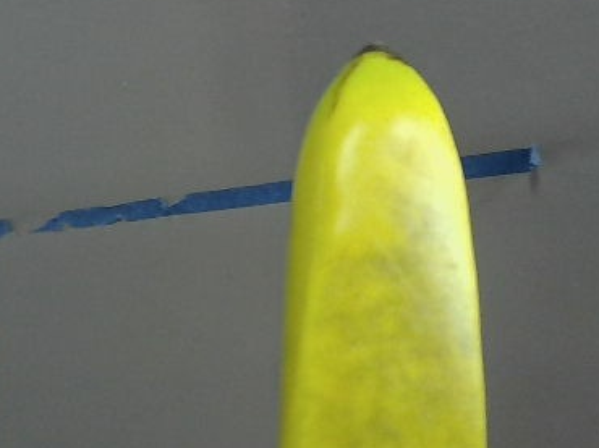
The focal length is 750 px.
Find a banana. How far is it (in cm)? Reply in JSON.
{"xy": [382, 409], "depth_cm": 12.7}
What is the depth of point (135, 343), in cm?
37.7
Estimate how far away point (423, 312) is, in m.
0.132
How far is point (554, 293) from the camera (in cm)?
30.4
